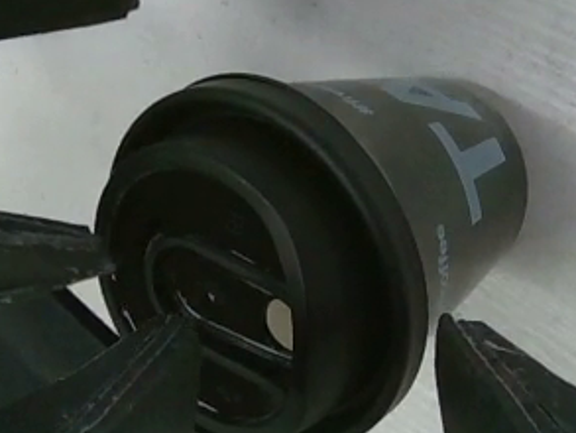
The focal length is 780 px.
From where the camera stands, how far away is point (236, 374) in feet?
0.56

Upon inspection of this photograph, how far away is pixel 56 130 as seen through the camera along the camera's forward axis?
0.39m

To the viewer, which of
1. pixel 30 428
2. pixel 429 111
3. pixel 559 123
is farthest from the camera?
pixel 559 123

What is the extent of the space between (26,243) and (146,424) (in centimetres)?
5.9

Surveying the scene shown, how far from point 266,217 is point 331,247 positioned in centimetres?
1.4

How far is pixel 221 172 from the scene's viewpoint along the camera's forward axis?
0.15 metres

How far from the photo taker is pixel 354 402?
0.17 meters

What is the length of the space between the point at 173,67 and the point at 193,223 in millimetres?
168

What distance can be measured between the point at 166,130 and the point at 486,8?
107 mm

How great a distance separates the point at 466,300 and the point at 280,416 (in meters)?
0.12

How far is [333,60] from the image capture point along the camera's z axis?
0.878 feet

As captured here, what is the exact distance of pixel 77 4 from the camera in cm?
20.1

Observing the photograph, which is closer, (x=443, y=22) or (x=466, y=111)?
(x=466, y=111)

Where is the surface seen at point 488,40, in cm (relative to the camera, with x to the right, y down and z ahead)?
(6.0, -5.3, 22.8)

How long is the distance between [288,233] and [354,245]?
0.049 feet

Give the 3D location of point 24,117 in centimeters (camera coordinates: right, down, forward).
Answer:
(-13.7, -5.2, 40.7)

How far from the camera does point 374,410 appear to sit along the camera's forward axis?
164 millimetres

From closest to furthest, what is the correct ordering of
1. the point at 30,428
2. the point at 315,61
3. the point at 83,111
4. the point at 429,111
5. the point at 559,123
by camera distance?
the point at 30,428
the point at 429,111
the point at 559,123
the point at 315,61
the point at 83,111

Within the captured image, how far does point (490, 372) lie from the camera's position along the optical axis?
113 mm

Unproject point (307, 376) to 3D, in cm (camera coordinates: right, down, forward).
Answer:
(0.4, 3.1, 15.1)

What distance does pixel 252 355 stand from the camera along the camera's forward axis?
167 millimetres

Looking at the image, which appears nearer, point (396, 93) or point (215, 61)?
point (396, 93)
